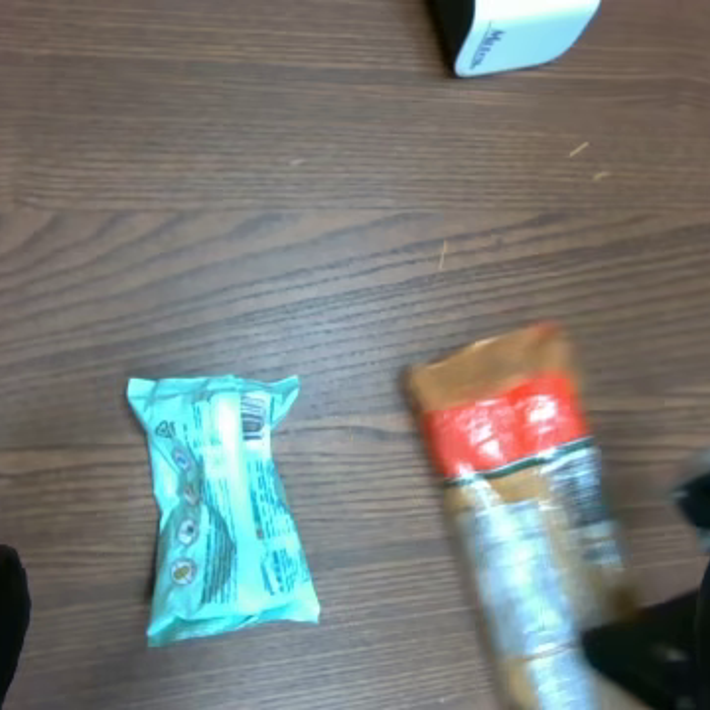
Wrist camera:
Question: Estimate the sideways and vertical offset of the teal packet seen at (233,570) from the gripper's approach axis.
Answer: left: 56 mm; down: 154 mm

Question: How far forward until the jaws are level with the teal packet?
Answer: about 158 mm

